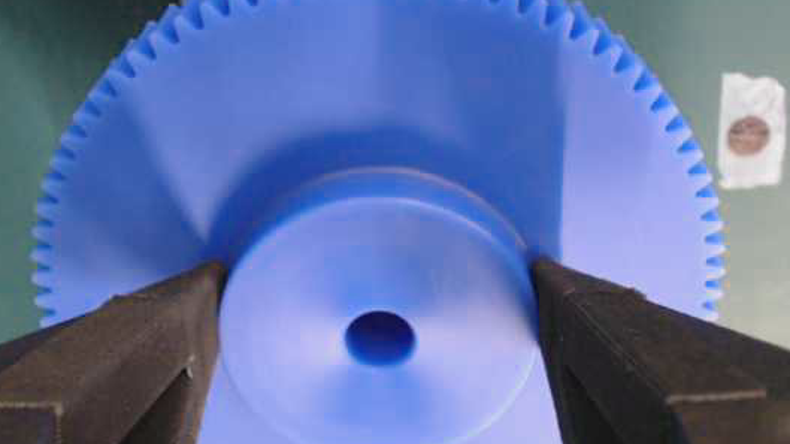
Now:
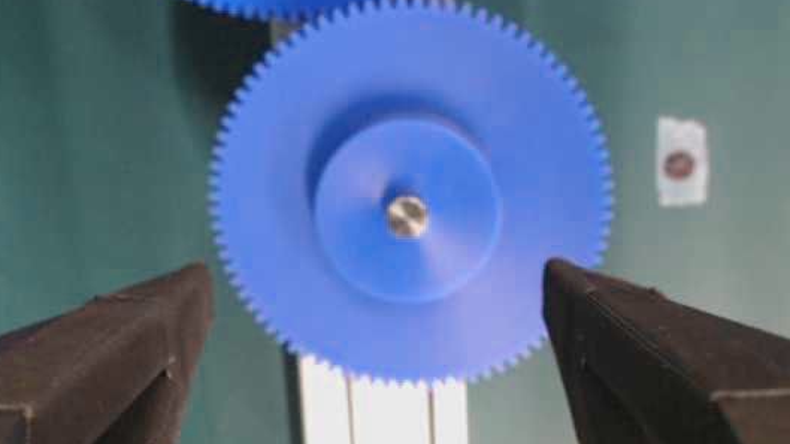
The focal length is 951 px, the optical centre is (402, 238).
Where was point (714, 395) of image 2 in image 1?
on the gripper
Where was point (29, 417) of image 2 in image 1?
on the gripper
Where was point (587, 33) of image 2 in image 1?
out of view
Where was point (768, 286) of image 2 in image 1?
out of view
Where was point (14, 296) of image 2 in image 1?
out of view
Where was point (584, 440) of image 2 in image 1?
on the gripper
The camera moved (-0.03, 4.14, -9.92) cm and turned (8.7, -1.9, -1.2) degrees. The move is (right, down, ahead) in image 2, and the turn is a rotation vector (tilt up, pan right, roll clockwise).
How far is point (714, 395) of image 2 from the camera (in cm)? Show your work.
In image 1: it moves with the camera, so can't triangulate
Depth by eye ≈ 9.7 cm
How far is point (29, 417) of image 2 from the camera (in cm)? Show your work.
In image 1: it moves with the camera, so can't triangulate
Depth by eye ≈ 10.0 cm
